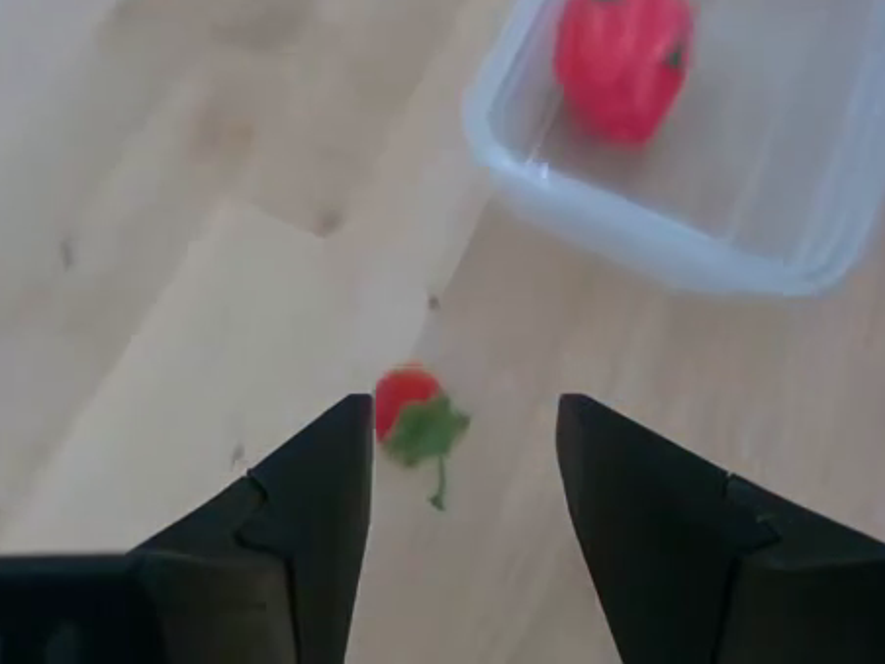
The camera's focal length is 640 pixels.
Prompt: If you swept your eyes up from the bottom edge of the picture, which of the red fruit at (627,20) or the small strawberry at (418,422) would you come to first?
Response: the small strawberry

Prompt: Taking image rows numbered from the top, is the row of the red fruit at (627,20) minus the row of the small strawberry at (418,422) negative or positive?
Response: negative

